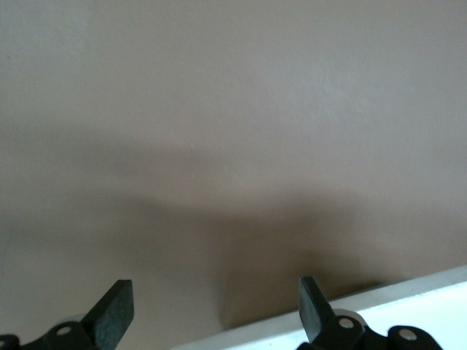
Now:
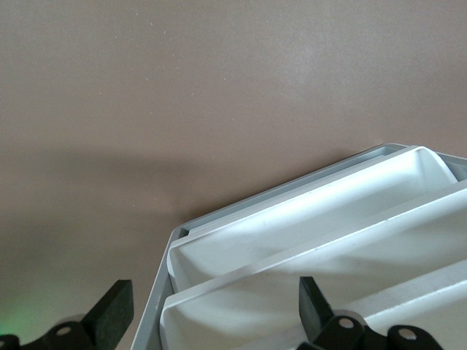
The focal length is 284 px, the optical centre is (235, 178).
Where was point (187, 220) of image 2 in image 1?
[229, 327]
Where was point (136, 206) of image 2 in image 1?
[184, 312]
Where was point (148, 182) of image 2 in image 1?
[198, 293]
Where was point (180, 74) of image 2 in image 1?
[242, 208]
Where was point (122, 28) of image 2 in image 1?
[197, 168]
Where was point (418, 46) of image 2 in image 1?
[446, 201]
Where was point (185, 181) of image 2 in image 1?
[232, 295]
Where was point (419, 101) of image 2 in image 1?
[443, 244]
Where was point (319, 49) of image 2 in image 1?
[363, 197]
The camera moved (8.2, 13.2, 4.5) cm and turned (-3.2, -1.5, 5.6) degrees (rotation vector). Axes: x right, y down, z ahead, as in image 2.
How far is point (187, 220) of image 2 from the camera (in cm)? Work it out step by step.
Same point in image 1: (229, 327)
Lens distortion: small
Without the rotation = (229, 327) rotated by (3.2, 1.5, -5.6) degrees = (250, 307)
Shift in y = 307 - 220 = 87 px
Pixels from centre = 307 - 178 = 129 px
Depth = (focal length · move down - pixels from centre · move ahead) / shift = (284 · 13.2 - 129 · 4.5) / 87 = (3748.8 - 580.5) / 87 = 3168.3 / 87 = 36.4 cm
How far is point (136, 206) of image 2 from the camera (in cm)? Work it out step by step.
Same point in image 1: (184, 312)
Lens distortion: small
Without the rotation = (184, 312) rotated by (3.2, 1.5, -5.6) degrees = (205, 296)
Shift in y = 296 - 206 = 90 px
Pixels from centre = 296 - 178 = 118 px
Depth = (focal length · move down - pixels from centre · move ahead) / shift = (284 · 13.2 - 118 · 4.5) / 90 = (3748.8 - 531) / 90 = 3217.8 / 90 = 35.8 cm
